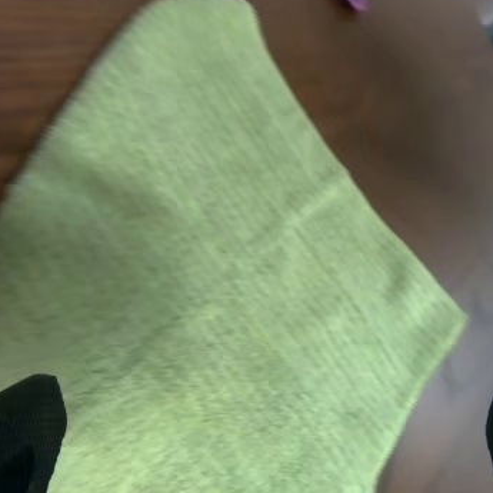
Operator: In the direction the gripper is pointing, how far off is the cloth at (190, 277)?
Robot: Roughly 12.8 centimetres.
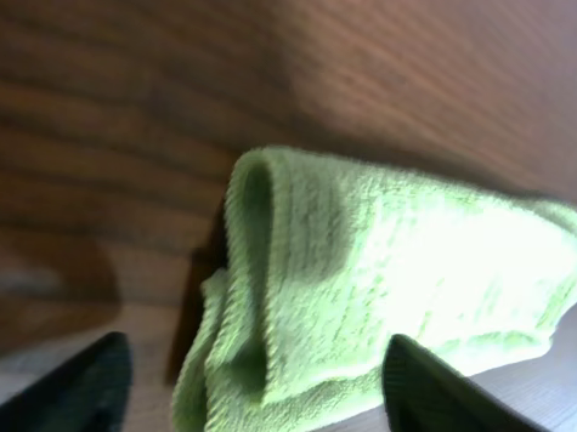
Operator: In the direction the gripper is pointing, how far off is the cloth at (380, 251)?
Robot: Roughly 3.6 centimetres.
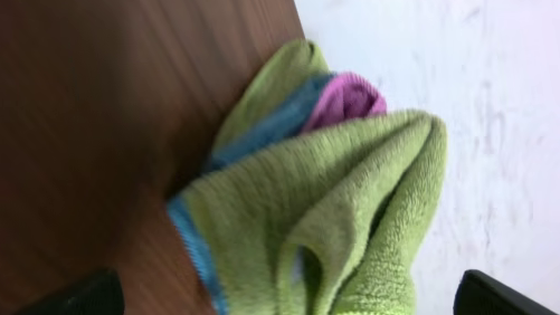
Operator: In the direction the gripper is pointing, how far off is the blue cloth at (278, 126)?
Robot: Roughly 11.3 centimetres.
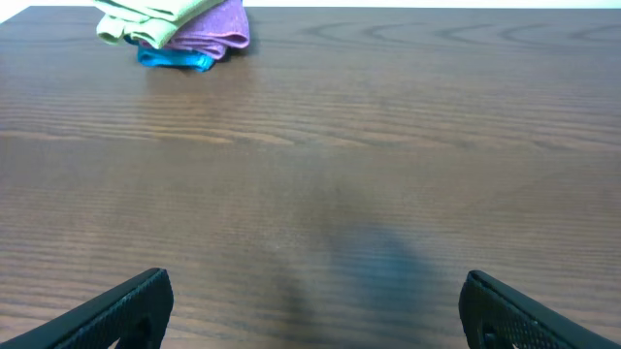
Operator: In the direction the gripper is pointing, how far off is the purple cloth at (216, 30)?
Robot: Roughly 34.8 centimetres.
